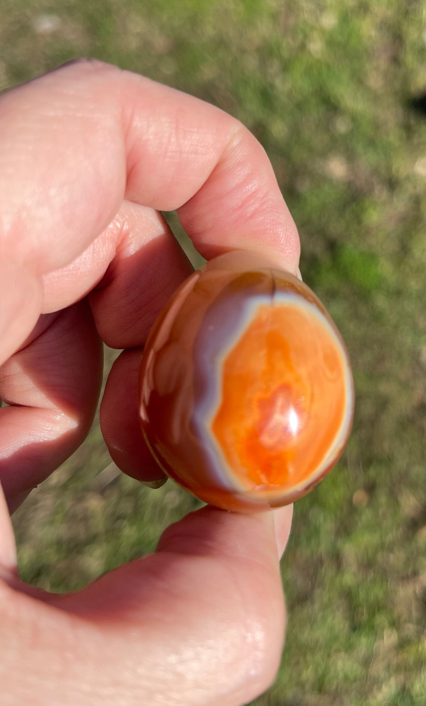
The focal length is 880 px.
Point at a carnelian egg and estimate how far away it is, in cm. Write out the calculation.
Pixel: (246, 385)
Edges: (235, 252), (254, 508)
Size in pixels = √((254 - 235)² + (508 - 252)²) = 257 px
Physical size ≈ 3.5 cm
Distance from the camera = focal length × physical size / size in pixels = 880 × 3.5 / 257 = 12.0 cm
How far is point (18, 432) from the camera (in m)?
0.16
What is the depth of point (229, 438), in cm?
11.8
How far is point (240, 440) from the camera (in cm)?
11.8
